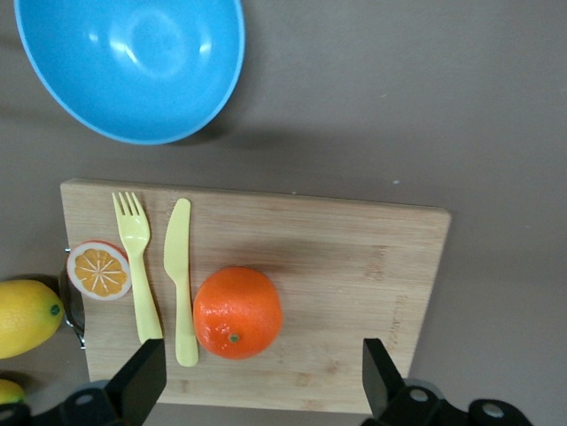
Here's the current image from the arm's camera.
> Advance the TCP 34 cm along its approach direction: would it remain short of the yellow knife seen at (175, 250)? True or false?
False.
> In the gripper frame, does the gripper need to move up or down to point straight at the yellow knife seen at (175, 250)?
Up.
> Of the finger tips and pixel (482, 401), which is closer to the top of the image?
The finger tips.
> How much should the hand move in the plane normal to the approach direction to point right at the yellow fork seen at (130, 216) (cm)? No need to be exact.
Left: 12 cm, up: 5 cm.
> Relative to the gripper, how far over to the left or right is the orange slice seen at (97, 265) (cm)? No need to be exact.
Left: 16 cm.
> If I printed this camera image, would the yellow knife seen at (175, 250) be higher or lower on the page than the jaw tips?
Higher.
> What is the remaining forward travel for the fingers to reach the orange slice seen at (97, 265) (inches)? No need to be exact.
5 in.
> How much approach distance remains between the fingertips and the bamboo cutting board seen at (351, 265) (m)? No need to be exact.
0.15 m.
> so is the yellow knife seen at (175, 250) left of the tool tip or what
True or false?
True.
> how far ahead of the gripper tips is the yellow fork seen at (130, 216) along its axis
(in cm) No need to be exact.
13 cm.
